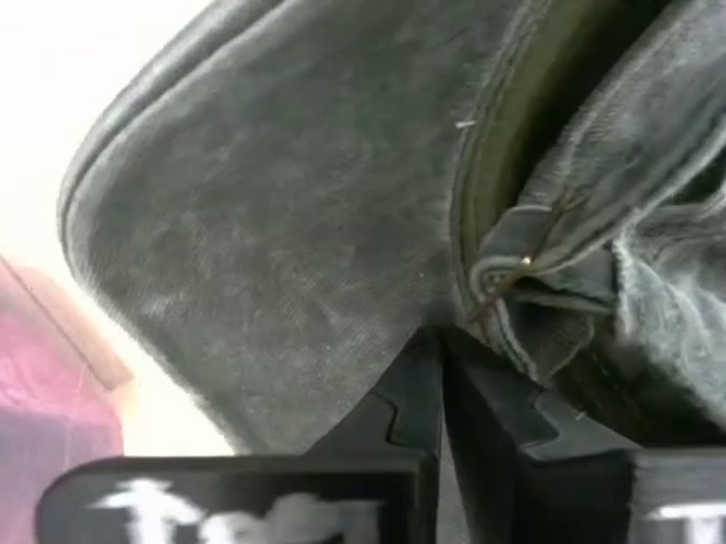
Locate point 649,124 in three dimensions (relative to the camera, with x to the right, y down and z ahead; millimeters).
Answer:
(57, -29, 93)

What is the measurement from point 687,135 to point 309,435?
0.111 m

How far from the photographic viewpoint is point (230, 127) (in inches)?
4.05

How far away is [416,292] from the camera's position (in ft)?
0.372

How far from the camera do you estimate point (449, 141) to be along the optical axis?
102 millimetres

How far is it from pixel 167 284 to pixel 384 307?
5.0 cm

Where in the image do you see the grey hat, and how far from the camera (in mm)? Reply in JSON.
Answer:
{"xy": [301, 244], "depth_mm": 113}

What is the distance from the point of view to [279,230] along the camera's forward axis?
112 mm

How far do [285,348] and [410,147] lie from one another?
0.056 meters

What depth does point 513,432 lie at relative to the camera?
0.061 meters

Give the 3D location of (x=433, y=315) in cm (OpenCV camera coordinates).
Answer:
(1.7, 1.0, 11.4)

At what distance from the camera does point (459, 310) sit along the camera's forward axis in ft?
0.368

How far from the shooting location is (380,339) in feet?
0.387

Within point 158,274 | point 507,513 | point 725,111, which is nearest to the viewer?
point 507,513

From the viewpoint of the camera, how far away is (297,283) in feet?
0.380

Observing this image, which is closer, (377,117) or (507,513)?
(507,513)

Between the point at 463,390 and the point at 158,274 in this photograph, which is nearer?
the point at 463,390

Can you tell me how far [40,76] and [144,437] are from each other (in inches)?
6.06
